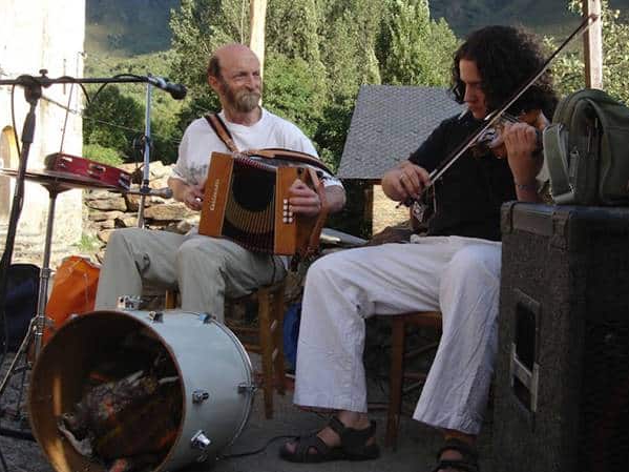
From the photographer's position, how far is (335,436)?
9.35 ft

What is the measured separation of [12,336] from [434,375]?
288cm

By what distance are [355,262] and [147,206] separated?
10.1 meters

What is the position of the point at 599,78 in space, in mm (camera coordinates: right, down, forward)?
(2534, -1402, 7741)

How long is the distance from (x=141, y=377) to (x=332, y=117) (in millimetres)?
19492

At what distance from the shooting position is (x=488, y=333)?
2579 mm

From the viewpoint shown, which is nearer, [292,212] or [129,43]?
[292,212]

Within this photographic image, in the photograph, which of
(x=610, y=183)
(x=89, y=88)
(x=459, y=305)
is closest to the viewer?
(x=610, y=183)

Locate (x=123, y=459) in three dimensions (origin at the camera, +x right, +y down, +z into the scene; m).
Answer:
(-0.56, 0.65, 2.53)

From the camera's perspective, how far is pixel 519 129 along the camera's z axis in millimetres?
2538

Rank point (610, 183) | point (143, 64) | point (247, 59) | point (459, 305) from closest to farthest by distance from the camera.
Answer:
point (610, 183)
point (459, 305)
point (247, 59)
point (143, 64)

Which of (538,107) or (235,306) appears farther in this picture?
(235,306)

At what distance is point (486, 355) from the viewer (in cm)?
258

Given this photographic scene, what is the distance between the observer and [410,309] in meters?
2.92

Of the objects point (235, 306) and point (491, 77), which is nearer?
point (491, 77)

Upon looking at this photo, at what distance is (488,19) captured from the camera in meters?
77.5

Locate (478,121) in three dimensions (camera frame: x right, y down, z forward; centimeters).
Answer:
(58, -41, 309)

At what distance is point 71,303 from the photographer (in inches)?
160

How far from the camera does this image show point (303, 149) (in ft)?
12.2

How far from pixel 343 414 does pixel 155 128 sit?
2727 cm

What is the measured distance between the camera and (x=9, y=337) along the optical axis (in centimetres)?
466

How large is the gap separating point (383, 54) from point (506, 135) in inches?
1484

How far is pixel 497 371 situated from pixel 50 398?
1.35 m
